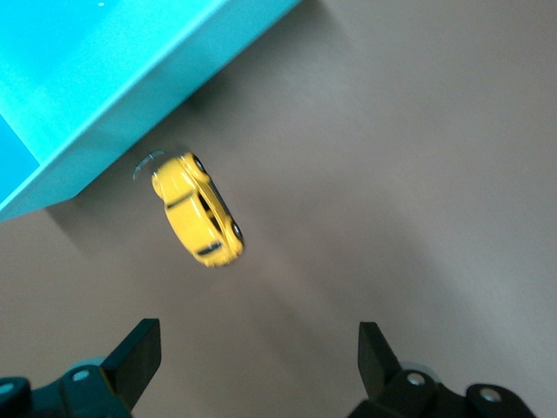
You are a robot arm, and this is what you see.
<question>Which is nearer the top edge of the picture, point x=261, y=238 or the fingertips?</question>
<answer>Point x=261, y=238 is nearer the top of the picture than the fingertips.</answer>
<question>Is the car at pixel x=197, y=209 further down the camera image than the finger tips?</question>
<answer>No.</answer>
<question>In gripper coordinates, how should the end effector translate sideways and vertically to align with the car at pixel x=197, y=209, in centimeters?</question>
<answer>You'd move 6.0 centimeters left and 5.4 centimeters up.</answer>
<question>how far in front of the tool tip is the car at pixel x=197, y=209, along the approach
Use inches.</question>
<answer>5.0 inches or so.</answer>
